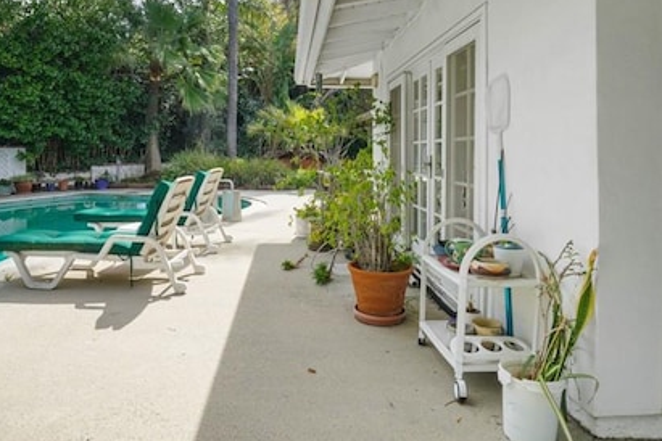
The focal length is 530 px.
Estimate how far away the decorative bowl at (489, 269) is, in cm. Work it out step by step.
Edges: (469, 267), (510, 270)
True size ~ 21.6 cm
Size in the image = sqrt((510 - 469)**2 + (270 - 267)**2) = 41 px
Depth = focal length * true size / size in the image = 530 * 21.6 / 41 = 279.2 cm
